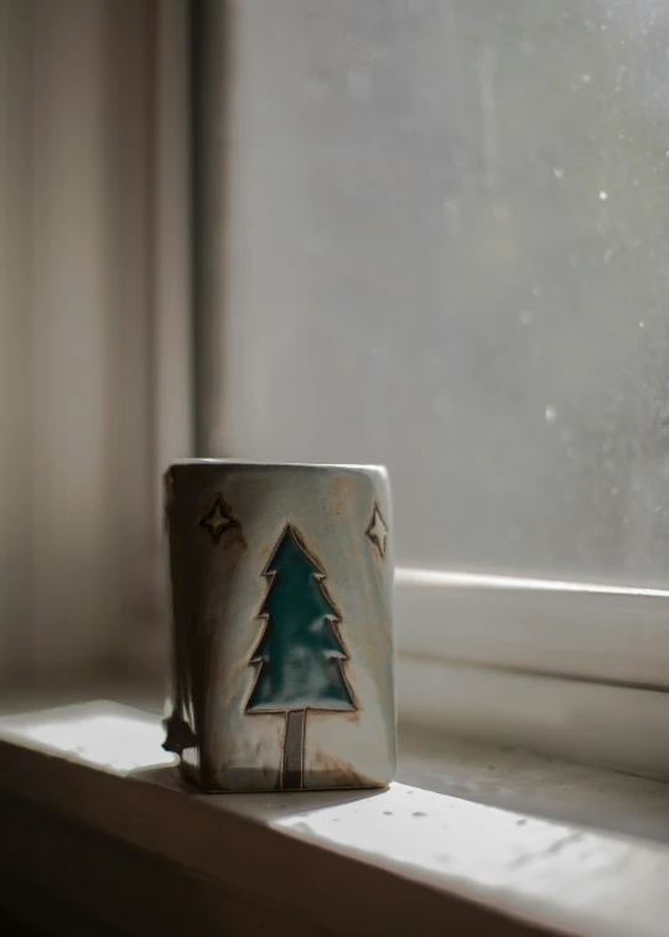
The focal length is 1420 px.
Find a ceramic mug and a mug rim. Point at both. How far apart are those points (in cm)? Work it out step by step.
Ceramic mug: at (281, 625), depth: about 45.0 cm
Mug rim: at (271, 464), depth: about 45.4 cm
Offset across the image: about 5.1 cm
Depth offset = 45.4 - 45.0 = 0.4 cm
Distance = sqrt(offset across the image^2 + depth offset^2) = sqrt(5.1^2 + 0.4^2) = 5.1 cm
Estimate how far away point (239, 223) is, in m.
0.660
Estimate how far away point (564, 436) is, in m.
0.536
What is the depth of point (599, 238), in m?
0.527
